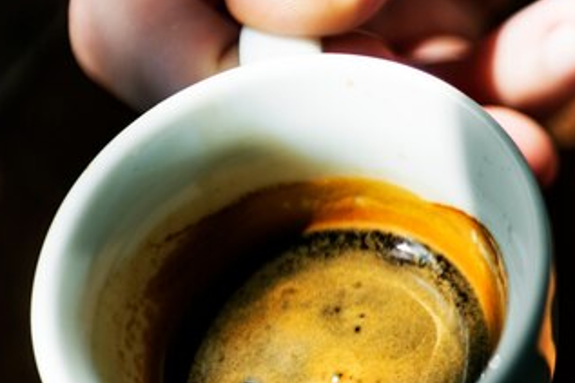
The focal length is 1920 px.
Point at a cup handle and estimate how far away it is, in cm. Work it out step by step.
Pixel: (272, 46)
Edges: (238, 46), (321, 46)
Span in pixels = 321 - 238 = 83 px
Actual span ~ 1.1 cm
Depth = focal length * actual span / span in pixels = 1920 * 1.1 / 83 = 25.4 cm
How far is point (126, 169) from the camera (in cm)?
25.4
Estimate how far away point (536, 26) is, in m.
0.296
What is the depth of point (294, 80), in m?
0.254
